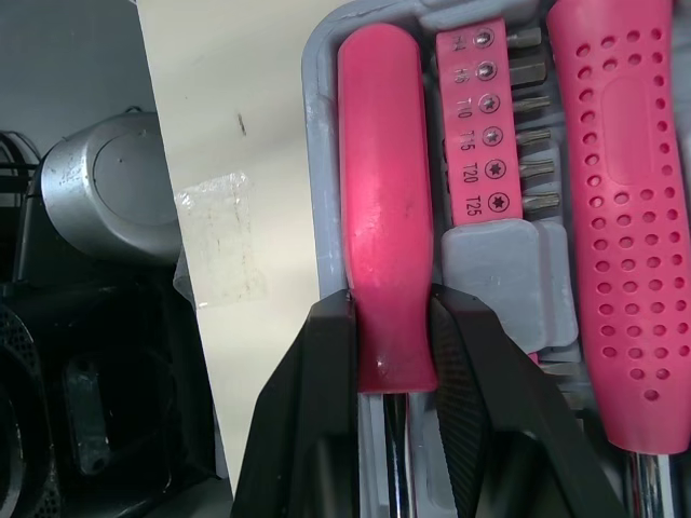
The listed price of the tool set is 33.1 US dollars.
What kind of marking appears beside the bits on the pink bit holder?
Black printed letters and numbers with small round symbols
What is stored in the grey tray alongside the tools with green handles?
The tools in the grey tray have pink handles rather than green ones, and a row of metal bits is stored with them.
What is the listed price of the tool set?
The listed price of the tool set is 33.1 US dollars.
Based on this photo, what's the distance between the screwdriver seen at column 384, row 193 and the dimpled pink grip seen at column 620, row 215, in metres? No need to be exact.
about 0.05 m
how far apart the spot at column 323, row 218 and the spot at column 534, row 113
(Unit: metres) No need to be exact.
about 0.06 m
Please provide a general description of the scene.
A grey plastic tray holding pink-handled tools and a pink holder of metal bits rests on a pale surface. The dark jaws of a gripper are positioned on either side of one smooth pink handle. A silver cylindrical object and dark equipment are visible on the left.
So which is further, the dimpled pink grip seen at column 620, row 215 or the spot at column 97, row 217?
the spot at column 97, row 217
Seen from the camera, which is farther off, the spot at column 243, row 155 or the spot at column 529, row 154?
the spot at column 243, row 155
